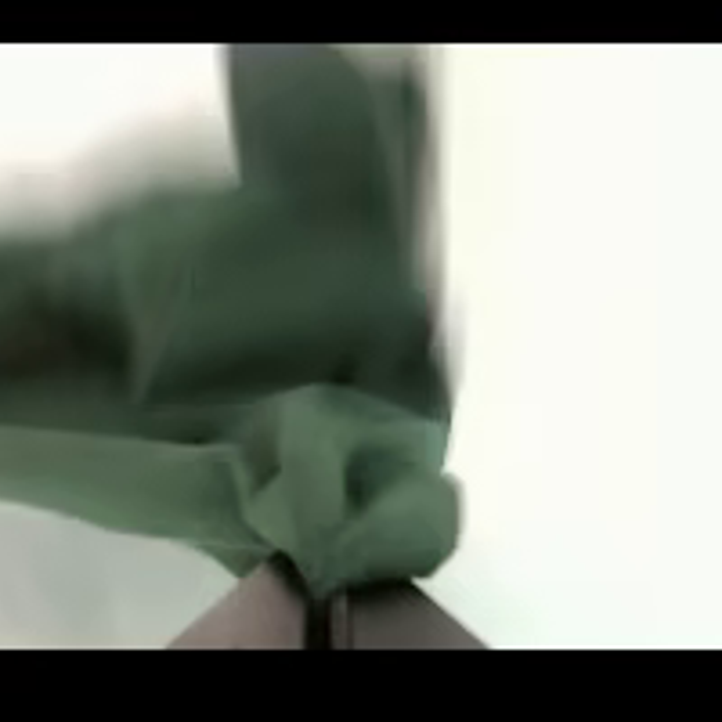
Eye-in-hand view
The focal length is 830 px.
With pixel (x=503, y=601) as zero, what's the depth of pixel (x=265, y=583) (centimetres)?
Looks like -24.5 cm.
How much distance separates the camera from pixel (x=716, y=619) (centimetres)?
36.3 cm from the camera.
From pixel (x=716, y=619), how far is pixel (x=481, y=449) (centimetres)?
12.5 cm or so.
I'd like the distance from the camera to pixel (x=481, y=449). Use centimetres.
Around 41.3 cm.
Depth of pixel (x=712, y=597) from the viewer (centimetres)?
Depth: 36.7 cm.
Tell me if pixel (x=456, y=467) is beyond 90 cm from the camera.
no
